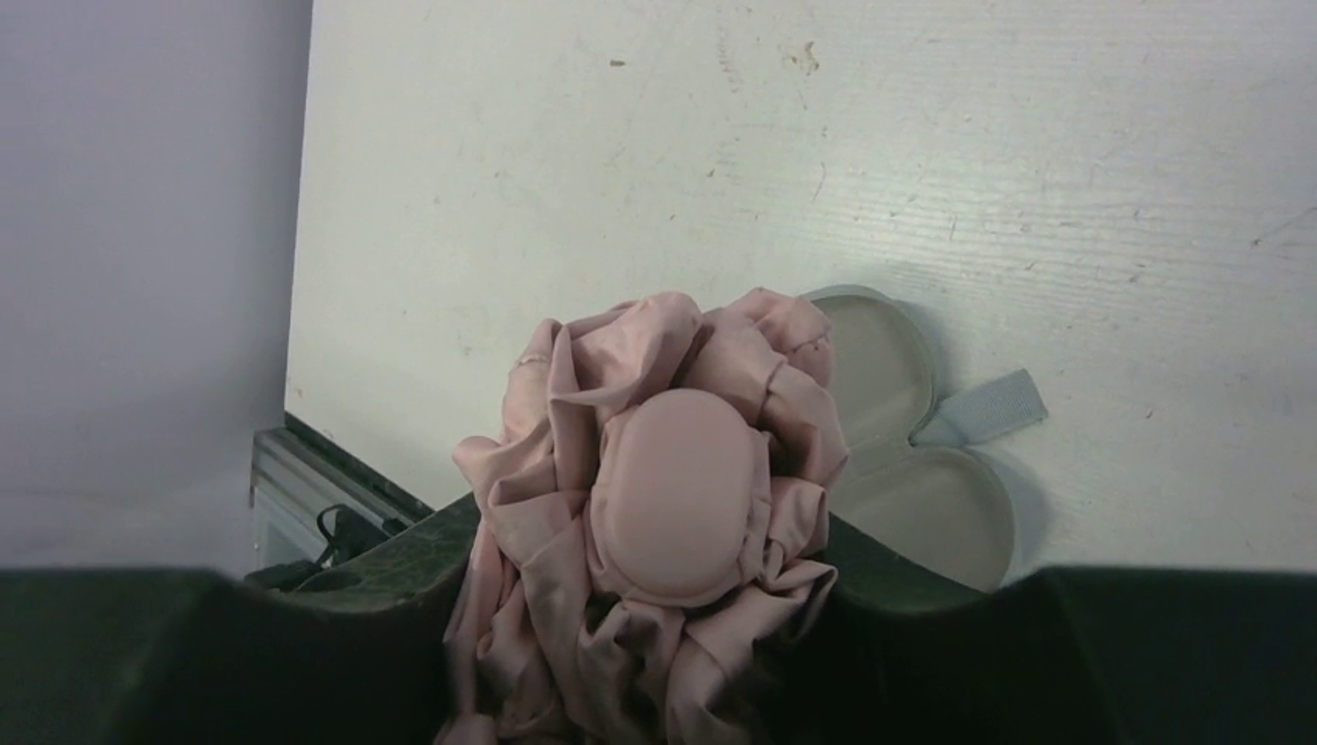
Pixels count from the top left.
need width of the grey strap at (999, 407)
approx. 2.2 centimeters
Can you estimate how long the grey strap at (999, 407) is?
approx. 5.6 centimeters
